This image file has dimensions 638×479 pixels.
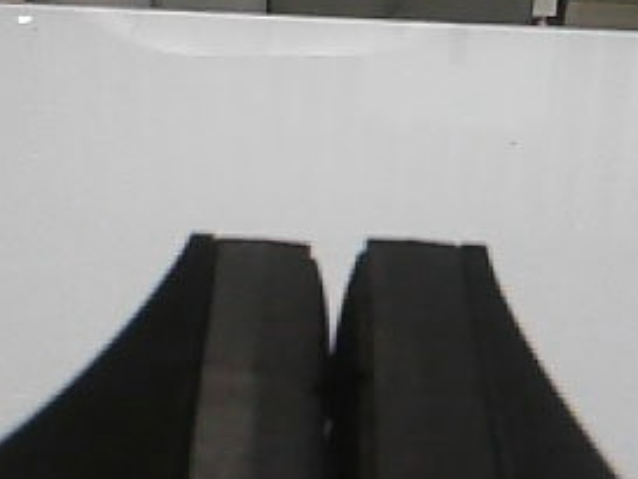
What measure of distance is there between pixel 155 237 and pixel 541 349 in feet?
0.644

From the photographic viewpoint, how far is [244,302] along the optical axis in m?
0.104

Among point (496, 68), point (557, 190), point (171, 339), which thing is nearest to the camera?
point (171, 339)

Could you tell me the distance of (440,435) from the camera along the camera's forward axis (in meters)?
0.087

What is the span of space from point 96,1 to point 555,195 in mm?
559

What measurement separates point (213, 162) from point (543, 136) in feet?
0.680

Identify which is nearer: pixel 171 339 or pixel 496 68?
pixel 171 339

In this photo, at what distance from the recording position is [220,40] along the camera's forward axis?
860 mm

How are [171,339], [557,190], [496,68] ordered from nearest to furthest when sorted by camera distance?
[171,339] < [557,190] < [496,68]

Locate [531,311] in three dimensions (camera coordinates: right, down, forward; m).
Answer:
(0.095, 0.032, 0.520)

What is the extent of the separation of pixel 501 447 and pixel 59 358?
0.406 meters

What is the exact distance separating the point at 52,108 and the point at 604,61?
0.404 meters

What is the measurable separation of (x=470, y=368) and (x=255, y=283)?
22 mm

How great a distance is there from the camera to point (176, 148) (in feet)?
2.200

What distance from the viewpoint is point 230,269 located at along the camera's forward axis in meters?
0.109

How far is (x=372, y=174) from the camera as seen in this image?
2.119 feet

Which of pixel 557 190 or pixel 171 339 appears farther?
pixel 557 190

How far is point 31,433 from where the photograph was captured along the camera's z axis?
0.085 meters

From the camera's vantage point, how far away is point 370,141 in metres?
0.691

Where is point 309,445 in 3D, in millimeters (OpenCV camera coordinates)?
(-1, 15, 88)

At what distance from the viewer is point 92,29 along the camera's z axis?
0.872 meters

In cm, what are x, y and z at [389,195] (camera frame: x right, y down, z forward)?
(3.8, -2.4, 62.5)
